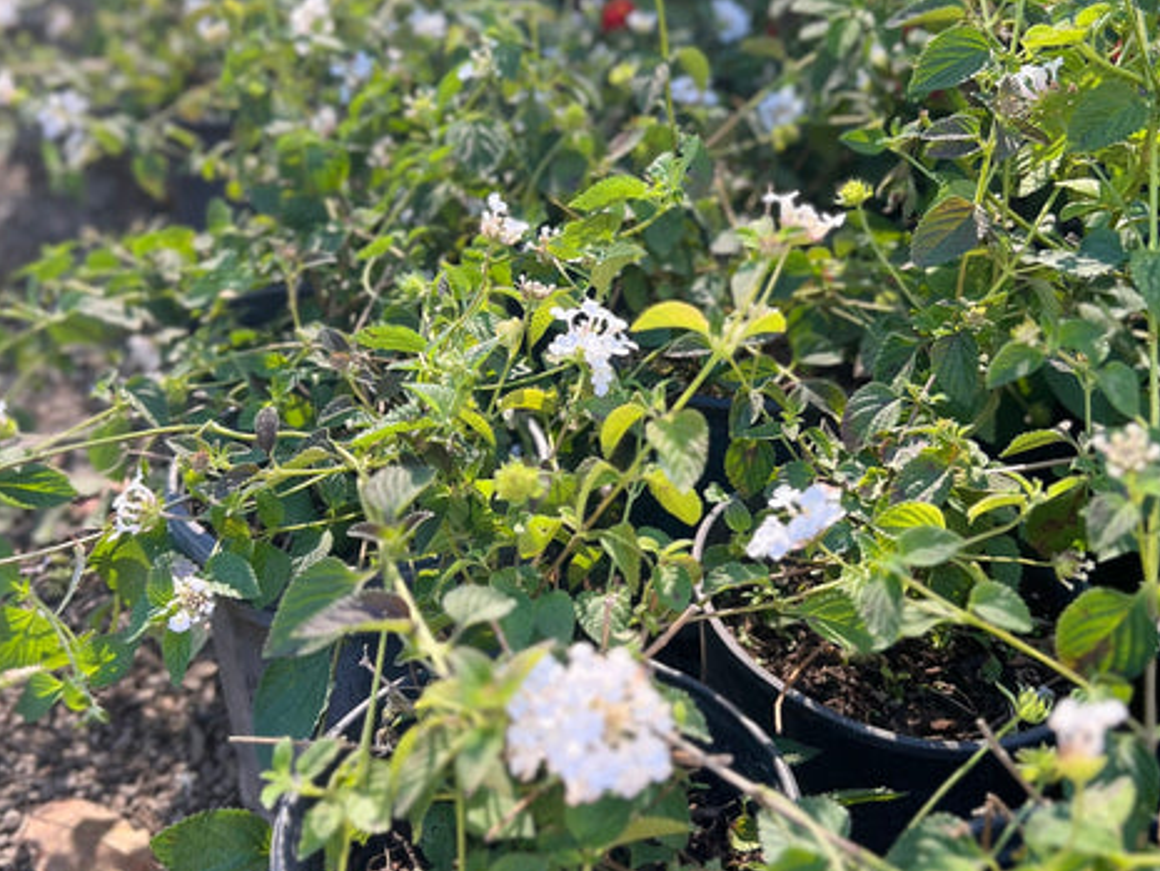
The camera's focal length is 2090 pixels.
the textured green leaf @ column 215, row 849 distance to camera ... 933 millimetres
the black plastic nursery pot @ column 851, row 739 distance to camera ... 975 millimetres
